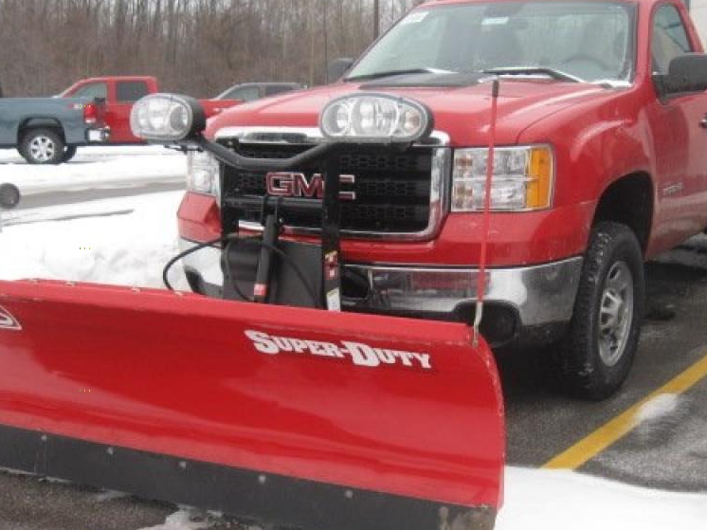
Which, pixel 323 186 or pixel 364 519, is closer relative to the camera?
pixel 364 519

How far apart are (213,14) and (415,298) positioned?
45978 millimetres

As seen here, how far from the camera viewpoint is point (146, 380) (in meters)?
3.61

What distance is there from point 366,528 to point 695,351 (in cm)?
296

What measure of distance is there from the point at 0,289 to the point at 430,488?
1.68 metres

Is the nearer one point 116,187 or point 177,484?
point 177,484

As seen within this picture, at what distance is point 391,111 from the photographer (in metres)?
3.38

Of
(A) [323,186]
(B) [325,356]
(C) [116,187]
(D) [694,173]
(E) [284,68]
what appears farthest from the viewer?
(E) [284,68]

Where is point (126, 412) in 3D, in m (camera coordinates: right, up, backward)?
(-0.83, -0.54, -3.66)

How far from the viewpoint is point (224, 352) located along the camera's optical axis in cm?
338

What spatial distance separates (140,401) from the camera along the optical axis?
363 cm

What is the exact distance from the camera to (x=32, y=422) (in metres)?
3.83

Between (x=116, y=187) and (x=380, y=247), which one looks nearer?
(x=380, y=247)

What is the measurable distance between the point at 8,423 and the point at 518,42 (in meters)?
3.13

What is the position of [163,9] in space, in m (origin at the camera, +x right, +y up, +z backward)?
(-8.99, 12.07, -47.49)

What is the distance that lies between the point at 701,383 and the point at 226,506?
262cm

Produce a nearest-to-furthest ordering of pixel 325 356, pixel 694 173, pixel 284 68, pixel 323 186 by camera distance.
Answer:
pixel 325 356 < pixel 323 186 < pixel 694 173 < pixel 284 68

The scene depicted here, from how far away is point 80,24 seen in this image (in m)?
42.3

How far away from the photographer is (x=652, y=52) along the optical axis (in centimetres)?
513

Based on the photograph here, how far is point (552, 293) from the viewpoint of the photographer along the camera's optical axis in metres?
3.90

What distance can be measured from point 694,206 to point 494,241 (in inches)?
85.0

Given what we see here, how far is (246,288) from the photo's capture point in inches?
160

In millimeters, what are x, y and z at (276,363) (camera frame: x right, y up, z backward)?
(-257, -328, -3312)
